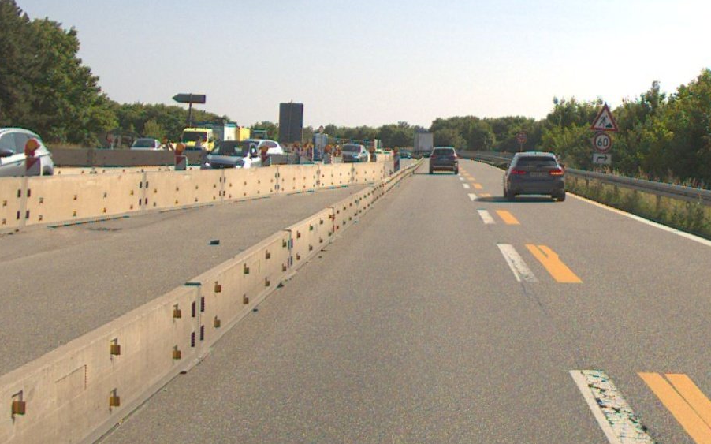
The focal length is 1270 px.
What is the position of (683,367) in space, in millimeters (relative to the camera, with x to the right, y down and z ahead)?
(2284, 970, 8790)

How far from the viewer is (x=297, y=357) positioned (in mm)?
9202

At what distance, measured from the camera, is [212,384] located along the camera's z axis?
8.21m

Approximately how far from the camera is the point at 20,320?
36.2ft

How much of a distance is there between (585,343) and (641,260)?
25.5ft

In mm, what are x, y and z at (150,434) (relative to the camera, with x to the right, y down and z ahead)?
(-1058, 1053, 6849)

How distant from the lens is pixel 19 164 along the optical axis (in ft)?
86.1

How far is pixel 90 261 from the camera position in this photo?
54.7ft

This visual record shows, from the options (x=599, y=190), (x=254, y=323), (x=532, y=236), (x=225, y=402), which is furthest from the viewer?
(x=599, y=190)

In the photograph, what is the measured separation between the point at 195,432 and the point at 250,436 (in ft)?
0.93

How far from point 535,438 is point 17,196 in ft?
53.3

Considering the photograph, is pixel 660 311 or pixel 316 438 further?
pixel 660 311

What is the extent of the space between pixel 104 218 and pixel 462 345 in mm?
16537

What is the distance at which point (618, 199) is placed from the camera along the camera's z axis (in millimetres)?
36727

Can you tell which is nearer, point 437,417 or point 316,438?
point 316,438

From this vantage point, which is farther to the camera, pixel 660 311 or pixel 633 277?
pixel 633 277

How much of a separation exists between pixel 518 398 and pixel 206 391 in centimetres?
192

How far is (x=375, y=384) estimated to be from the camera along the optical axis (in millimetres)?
8260

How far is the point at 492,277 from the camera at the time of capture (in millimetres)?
14934

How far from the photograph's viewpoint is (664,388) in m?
8.08

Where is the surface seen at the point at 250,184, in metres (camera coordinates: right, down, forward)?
(-2.91, -1.01, 35.98)

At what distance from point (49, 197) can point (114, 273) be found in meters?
8.14

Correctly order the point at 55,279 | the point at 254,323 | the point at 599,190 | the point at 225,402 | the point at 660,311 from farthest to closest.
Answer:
the point at 599,190 → the point at 55,279 → the point at 660,311 → the point at 254,323 → the point at 225,402
